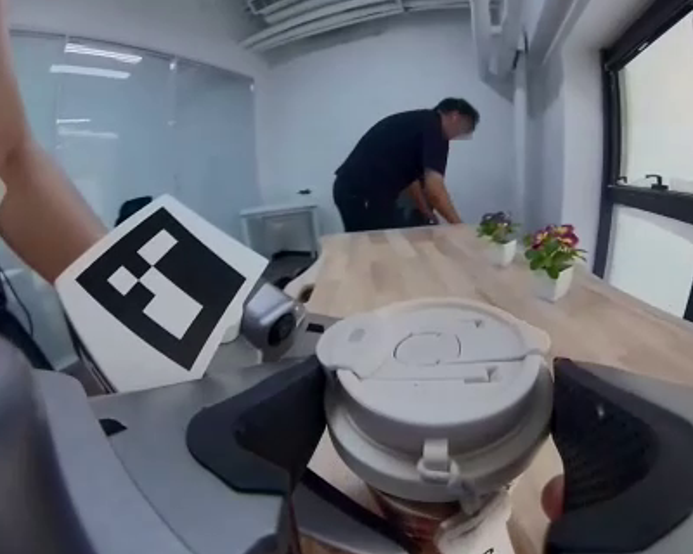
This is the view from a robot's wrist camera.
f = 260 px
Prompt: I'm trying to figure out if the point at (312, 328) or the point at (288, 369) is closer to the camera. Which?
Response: In the depth comparison of the point at (312, 328) and the point at (288, 369), the closer one is the point at (288, 369).

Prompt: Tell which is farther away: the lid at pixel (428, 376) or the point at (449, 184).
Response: Between the lid at pixel (428, 376) and the point at (449, 184), the one lying at greater depth is the point at (449, 184).

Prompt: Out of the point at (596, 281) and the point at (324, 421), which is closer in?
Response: Of the point at (596, 281) and the point at (324, 421), the one in front from the camera's view is the point at (324, 421).

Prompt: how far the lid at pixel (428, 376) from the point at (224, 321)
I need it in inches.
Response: The Euclidean distance from the lid at pixel (428, 376) to the point at (224, 321) measures 3.4in.

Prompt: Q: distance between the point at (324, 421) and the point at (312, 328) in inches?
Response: The real-world distance between the point at (324, 421) and the point at (312, 328) is approximately 3.1in.

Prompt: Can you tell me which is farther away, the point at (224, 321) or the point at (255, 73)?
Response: When the point at (224, 321) and the point at (255, 73) are compared by camera distance, the farther is the point at (255, 73).

